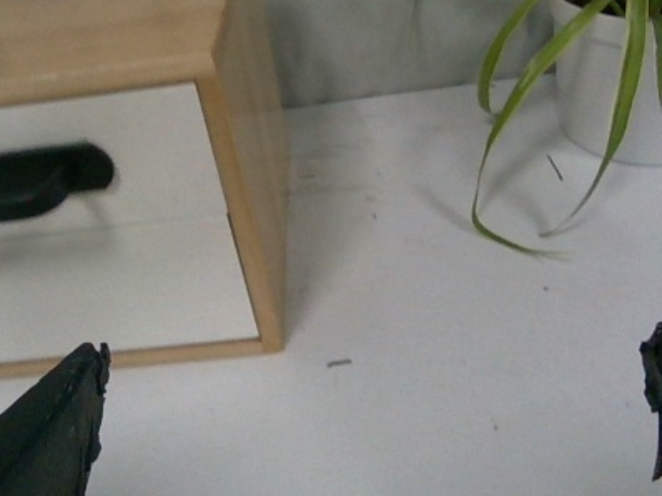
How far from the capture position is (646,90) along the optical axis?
1.620ft

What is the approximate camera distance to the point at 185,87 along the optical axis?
30.6 centimetres

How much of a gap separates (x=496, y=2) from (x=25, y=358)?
509 millimetres

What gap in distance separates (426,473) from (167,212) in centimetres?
19.9

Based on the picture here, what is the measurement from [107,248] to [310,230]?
202 millimetres

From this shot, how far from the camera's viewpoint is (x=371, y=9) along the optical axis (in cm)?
61.8

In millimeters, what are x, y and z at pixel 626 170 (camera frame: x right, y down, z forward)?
(242, -64, 553)

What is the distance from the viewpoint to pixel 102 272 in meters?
0.382

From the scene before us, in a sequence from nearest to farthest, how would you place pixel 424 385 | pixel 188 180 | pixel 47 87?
1. pixel 47 87
2. pixel 188 180
3. pixel 424 385

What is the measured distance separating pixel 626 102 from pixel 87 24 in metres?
0.348

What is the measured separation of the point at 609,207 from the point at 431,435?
24.8cm

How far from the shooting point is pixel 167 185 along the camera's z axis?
342mm

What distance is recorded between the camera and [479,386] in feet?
1.338

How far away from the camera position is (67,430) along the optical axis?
0.086 metres

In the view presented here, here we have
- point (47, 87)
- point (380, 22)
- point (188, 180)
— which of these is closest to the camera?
point (47, 87)

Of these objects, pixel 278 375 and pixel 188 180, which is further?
pixel 278 375

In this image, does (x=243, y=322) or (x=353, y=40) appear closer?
(x=243, y=322)

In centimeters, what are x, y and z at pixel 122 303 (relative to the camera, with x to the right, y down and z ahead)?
(-12.8, 3.4, 40.1)

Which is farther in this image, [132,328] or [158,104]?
[132,328]

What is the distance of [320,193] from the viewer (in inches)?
22.66

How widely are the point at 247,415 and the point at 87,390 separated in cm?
32.5

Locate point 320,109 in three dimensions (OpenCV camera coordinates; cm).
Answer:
(-1.2, -14.6, 68.9)

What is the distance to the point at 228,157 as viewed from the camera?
0.333 m
